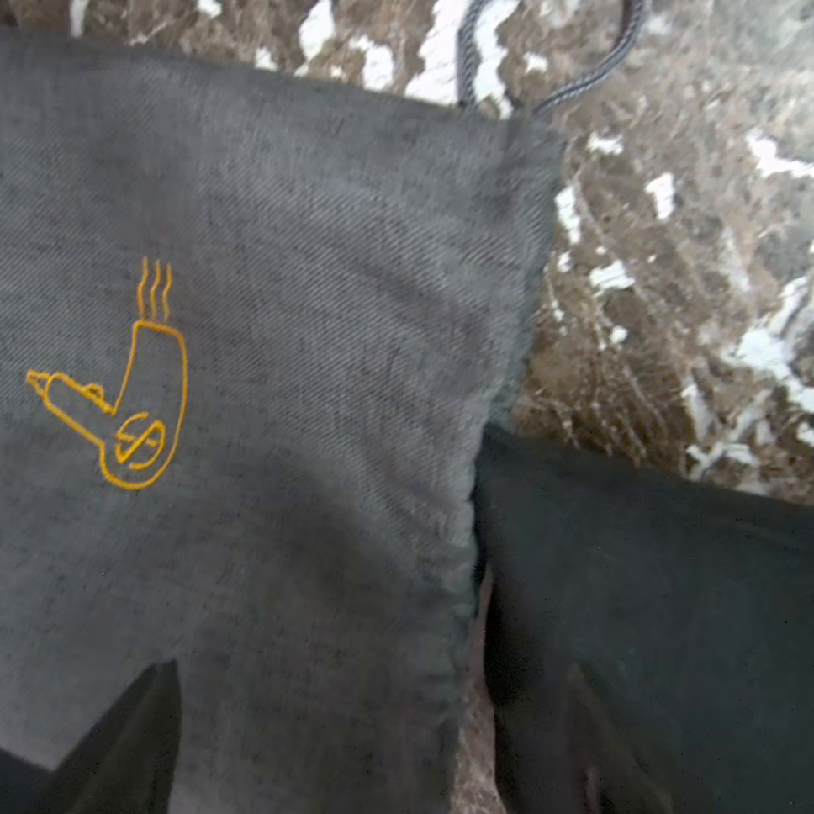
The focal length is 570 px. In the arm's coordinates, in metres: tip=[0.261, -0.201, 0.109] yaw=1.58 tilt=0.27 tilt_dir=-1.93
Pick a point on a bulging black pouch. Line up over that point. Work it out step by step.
Bulging black pouch: pixel (802, 654)
Going straight down, the gripper lands at: (418, 501)
Offset right in the image ~ 0.082 m
Offset up in the image ~ -0.010 m
Image right, in the arm's axes = (cos(yaw), sin(yaw)) = (cos(1.58), sin(1.58)) = (-0.009, 1.000)
Image up, in the arm's axes = (-sin(yaw), cos(yaw)) = (-1.000, -0.009)
Move = offset right * image right + offset up * image up = 0.082 * (-0.009, 1.000) + (-0.010) * (-1.000, -0.009) = (0.009, 0.082) m
Target = tip + move = (0.261, -0.201) + (0.009, 0.082) = (0.270, -0.119) m
Distance to move = sqrt(0.009**2 + 0.082**2) = 0.082 m
Lined up before the move (within 0.02 m)? 0.082 >= 0.02, so no
